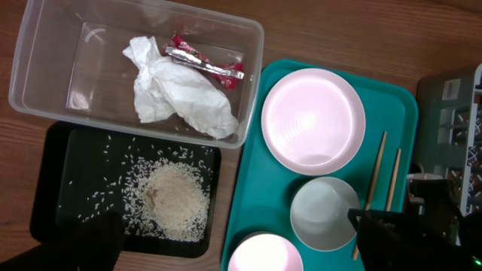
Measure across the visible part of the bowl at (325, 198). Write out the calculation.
True size ≈ 12.1 cm
Opposite edges: (318, 250), (329, 177)
Size in the image = √((329 - 318)² + (250 - 177)²) = 74 px
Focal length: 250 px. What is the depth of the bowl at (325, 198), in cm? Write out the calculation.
Depth = focal length × true size / size in the image = 250 × 12.1 / 74 = 40.9 cm
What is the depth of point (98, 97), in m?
0.413
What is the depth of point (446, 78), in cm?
40.4
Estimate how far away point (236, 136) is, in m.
0.365
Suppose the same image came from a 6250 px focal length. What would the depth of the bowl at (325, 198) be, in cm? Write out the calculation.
Depth = focal length × true size / size in the image = 6250 × 12.1 / 74 = 1022.0 cm
